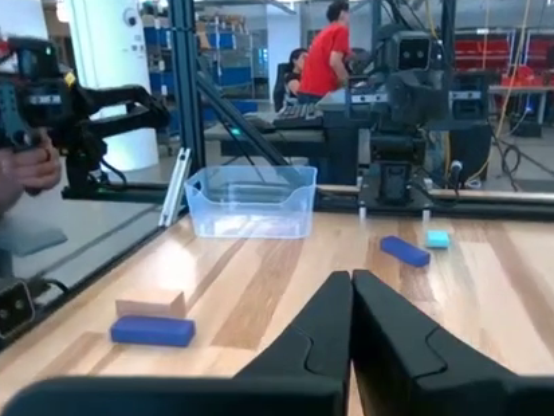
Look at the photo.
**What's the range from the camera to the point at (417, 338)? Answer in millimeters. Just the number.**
68

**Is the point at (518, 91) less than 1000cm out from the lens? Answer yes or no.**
Yes.

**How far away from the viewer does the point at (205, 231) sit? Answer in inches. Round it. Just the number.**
26

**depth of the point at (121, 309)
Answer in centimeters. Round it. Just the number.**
44

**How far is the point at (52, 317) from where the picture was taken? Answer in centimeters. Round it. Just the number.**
46

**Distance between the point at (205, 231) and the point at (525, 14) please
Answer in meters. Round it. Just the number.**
4.52

